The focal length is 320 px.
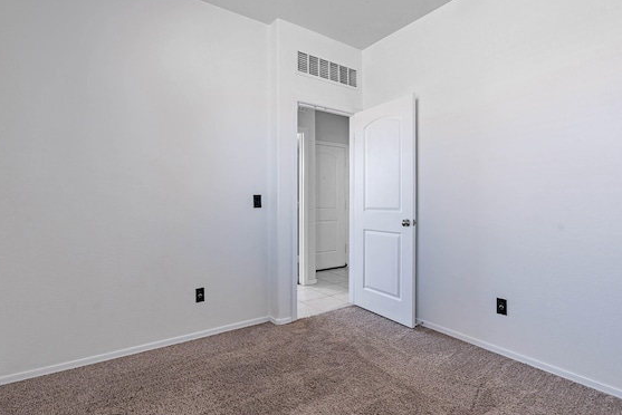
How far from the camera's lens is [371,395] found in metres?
1.83

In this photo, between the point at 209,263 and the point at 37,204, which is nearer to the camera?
the point at 37,204

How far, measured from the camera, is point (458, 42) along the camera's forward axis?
262cm

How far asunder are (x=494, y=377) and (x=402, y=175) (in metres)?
1.67

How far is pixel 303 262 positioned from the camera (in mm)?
4470

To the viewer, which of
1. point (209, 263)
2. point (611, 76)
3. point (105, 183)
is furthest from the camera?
point (209, 263)

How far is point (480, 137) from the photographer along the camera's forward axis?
247 centimetres

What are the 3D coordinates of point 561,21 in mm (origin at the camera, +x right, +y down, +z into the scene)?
(1589, -1182, 2057)

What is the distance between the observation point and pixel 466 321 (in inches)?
101

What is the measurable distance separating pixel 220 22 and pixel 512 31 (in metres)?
2.26

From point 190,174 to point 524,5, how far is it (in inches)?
107

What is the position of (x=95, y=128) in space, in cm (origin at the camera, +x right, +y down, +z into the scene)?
(-149, -54, 220)

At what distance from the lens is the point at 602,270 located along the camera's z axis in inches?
74.6

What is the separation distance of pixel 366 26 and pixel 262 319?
2899 millimetres

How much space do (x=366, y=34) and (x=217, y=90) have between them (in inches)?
62.2

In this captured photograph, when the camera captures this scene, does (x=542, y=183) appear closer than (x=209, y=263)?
Yes

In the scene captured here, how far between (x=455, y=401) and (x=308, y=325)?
4.59 feet

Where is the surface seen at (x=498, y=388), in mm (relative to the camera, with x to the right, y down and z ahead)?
(1108, 1074, 1907)

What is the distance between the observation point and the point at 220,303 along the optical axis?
2734 millimetres

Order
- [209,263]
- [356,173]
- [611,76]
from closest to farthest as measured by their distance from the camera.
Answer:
[611,76], [209,263], [356,173]

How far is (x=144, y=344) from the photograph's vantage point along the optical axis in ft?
7.84

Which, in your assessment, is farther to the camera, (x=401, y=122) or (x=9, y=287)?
(x=401, y=122)

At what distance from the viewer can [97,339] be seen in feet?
7.25
